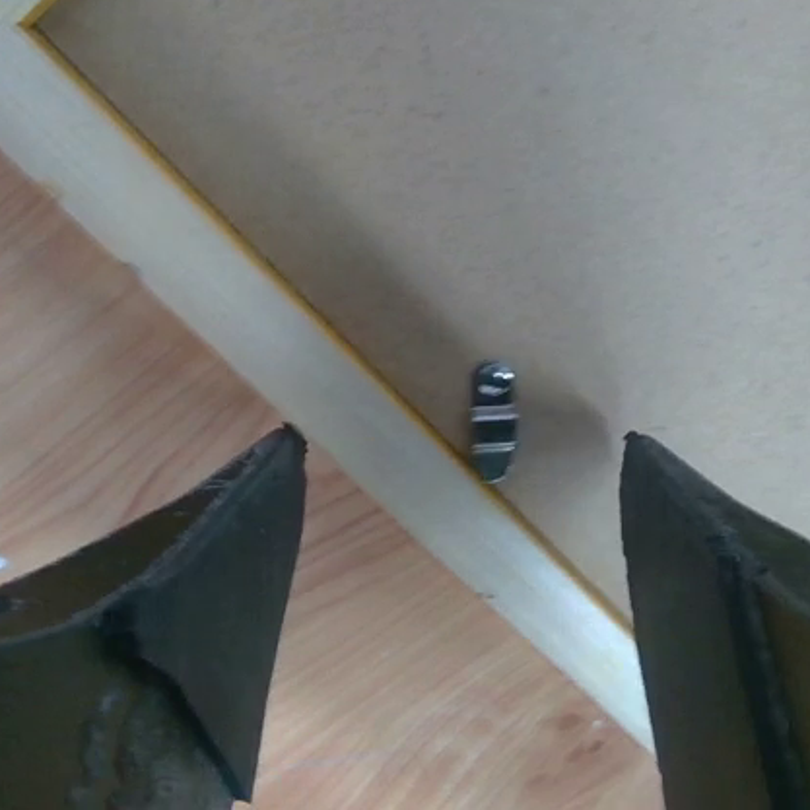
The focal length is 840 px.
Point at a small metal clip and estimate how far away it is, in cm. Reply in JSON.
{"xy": [496, 420], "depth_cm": 16.2}
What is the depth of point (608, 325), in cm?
16.3
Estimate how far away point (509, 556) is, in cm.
17.4
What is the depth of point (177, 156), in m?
0.137
